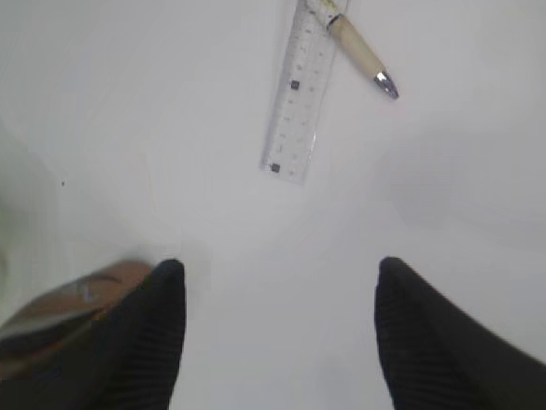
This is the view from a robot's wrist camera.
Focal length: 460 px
Prompt: My hand camera: how far up or down to the ruler located at <311, 50> from my aim?
Options: up 4 centimetres | down 4 centimetres
Response: up 4 centimetres

Prompt: What's the remaining forward stroke to the ruler located at <311, 50>?
Options: 8 centimetres | 17 centimetres
Response: 17 centimetres

Prompt: how far is the ruler located at <311, 50> off the gripper centerline, left or right? Roughly is fine.
Response: right 2 centimetres

